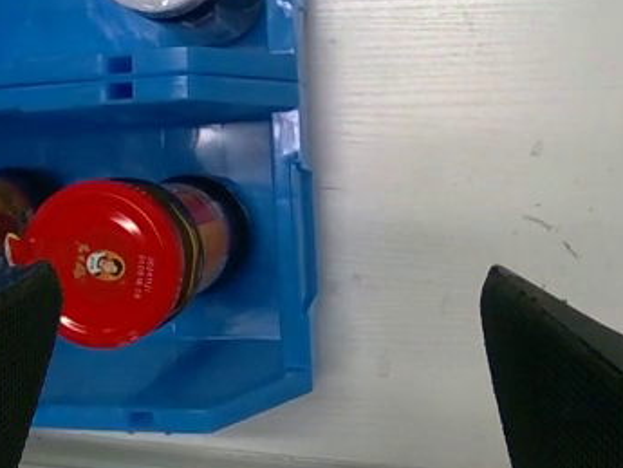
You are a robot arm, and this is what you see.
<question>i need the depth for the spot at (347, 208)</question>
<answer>~395 millimetres.</answer>
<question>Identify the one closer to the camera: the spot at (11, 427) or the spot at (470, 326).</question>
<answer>The spot at (11, 427).</answer>
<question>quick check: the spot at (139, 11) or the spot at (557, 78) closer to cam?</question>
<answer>The spot at (139, 11).</answer>
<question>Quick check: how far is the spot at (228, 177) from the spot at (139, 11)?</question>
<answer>~120 millimetres.</answer>
